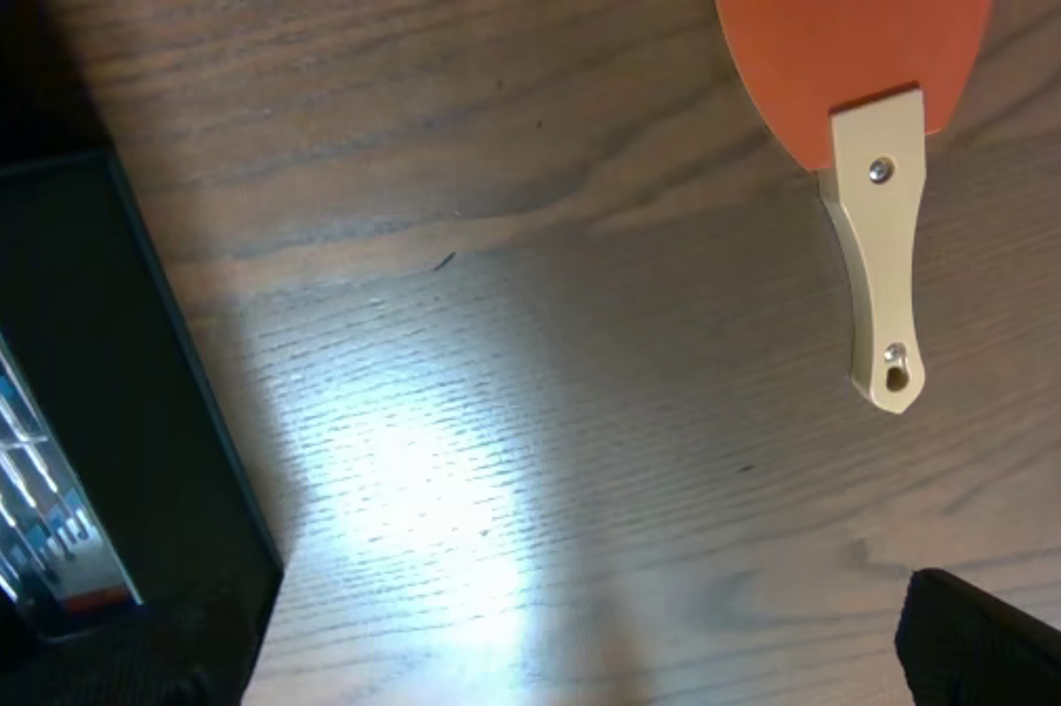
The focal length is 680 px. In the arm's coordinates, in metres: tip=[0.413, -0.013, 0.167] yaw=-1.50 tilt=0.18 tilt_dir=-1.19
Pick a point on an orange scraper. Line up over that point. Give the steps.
Orange scraper: at (854, 66)
Going straight down, the gripper lands at: (493, 296)
Error right in the image ≈ 0.122 m
Error up in the image ≈ 0.082 m
Image right, in the arm's axes = (cos(yaw), sin(yaw)) = (cos(-1.50), sin(-1.50)) = (0.071, -0.997)
Image up, in the arm's axes = (-sin(yaw), cos(yaw)) = (0.997, 0.071)
Move = error right * image right + error up * image up = 0.122 * (0.071, -0.997) + 0.082 * (0.997, 0.071) = (0.090, -0.116) m
Goal = tip + move = (0.413, -0.013) + (0.090, -0.116) = (0.503, -0.129) m
Distance to move = sqrt(0.090^2 + (-0.116)^2) = 0.147 m
Already lined up (within 0.02 m)? 0.147 >= 0.02, so no
